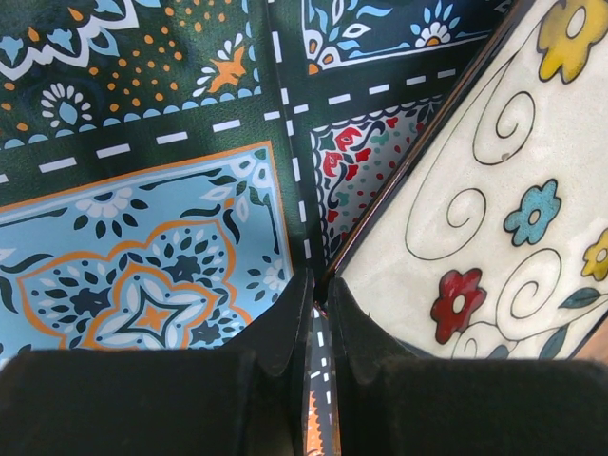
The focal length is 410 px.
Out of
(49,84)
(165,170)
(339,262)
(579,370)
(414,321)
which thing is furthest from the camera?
(414,321)

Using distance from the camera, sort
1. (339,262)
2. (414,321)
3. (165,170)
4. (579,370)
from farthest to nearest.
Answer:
(414,321) → (339,262) → (165,170) → (579,370)

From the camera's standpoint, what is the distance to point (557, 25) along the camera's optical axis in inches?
5.82

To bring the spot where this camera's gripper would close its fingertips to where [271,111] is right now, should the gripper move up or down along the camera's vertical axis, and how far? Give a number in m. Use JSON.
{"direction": "up", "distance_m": 0.057}

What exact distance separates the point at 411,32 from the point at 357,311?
3.79 inches

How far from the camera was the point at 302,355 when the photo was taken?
0.273 feet

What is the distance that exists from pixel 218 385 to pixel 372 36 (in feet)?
0.421

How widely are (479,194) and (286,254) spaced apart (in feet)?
0.276

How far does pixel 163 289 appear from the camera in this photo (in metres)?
0.143

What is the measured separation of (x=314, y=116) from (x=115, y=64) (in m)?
0.061

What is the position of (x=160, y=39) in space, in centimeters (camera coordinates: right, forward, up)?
(-3.8, 11.0, 5.0)

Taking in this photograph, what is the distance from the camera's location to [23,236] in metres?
0.118

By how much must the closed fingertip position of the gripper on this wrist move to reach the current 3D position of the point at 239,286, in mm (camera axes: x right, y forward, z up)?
(-29, 4, -2)

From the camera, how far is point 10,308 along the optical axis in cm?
12.5

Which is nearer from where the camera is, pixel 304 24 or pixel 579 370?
pixel 579 370

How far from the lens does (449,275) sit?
0.180 meters

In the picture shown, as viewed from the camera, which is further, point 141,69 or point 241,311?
point 241,311

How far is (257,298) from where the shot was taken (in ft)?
0.522

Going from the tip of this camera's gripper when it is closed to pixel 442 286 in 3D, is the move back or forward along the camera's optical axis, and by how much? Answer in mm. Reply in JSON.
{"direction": "forward", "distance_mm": 31}

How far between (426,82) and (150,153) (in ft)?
0.325

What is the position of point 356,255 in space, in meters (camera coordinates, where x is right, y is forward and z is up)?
(0.020, 0.156, -0.010)

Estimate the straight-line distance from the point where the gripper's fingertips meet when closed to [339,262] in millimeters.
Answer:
12

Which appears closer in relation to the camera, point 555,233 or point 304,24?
point 304,24

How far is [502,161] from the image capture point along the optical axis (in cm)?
16.6

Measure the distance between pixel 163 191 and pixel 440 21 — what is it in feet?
0.358

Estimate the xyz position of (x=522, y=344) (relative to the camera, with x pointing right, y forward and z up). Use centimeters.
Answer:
(12.3, 22.3, -6.5)

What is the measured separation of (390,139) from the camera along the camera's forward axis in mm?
154
